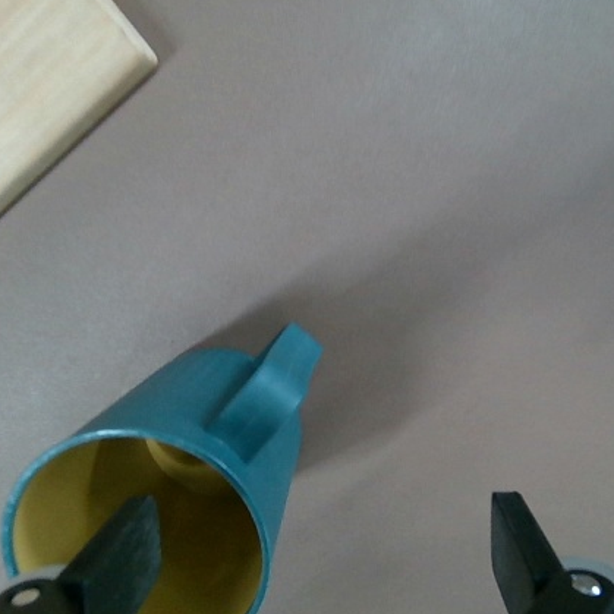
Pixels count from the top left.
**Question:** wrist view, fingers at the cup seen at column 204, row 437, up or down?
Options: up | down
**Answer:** up

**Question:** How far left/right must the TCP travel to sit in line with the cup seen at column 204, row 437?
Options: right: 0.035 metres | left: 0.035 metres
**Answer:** left: 0.035 metres

